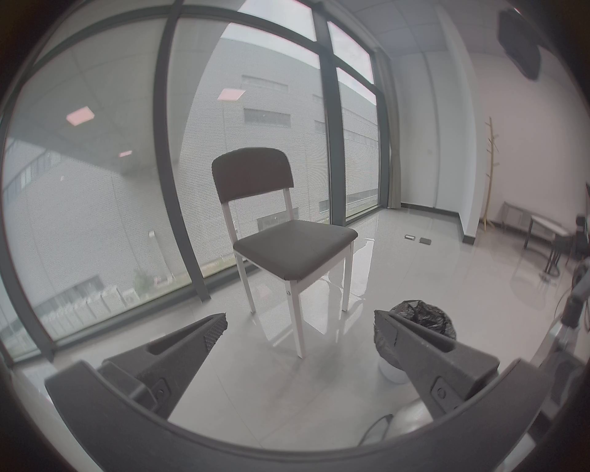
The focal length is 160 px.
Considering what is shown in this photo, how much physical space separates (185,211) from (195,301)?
0.570m

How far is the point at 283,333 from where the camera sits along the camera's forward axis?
0.673 m

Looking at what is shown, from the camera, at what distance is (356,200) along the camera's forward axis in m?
2.090

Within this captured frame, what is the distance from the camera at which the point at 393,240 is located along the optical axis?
1.453 metres

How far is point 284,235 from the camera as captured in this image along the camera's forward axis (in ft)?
1.997

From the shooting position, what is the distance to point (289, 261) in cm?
42.0

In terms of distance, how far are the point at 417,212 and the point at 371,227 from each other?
1298 mm

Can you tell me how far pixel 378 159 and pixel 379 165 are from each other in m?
0.111

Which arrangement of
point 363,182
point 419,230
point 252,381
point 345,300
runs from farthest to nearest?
point 363,182 > point 419,230 > point 345,300 > point 252,381

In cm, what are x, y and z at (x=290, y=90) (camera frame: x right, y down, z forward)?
(-3.7, -127.6, 107.3)

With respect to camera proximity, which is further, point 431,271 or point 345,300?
point 431,271

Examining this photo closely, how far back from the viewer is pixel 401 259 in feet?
3.715

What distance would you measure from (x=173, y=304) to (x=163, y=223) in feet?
1.691

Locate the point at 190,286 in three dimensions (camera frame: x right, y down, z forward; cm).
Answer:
(-69.1, 32.9, 91.9)

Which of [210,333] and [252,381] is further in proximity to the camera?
[252,381]

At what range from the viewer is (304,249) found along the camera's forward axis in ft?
1.560

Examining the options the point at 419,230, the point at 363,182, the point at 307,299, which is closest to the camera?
the point at 307,299

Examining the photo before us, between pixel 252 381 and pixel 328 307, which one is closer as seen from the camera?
pixel 252 381

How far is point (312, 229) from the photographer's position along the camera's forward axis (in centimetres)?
63.8

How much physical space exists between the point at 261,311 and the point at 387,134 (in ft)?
9.964

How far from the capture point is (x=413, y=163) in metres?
2.208

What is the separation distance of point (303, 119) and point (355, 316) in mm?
1576

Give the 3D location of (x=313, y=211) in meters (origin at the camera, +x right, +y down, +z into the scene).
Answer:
(0.187, -0.261, 1.597)
